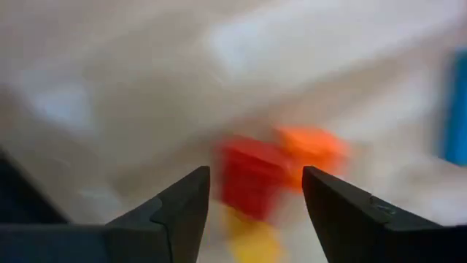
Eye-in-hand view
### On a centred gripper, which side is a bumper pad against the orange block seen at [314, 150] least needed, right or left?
Left

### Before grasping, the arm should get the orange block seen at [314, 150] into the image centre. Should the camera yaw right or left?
Right

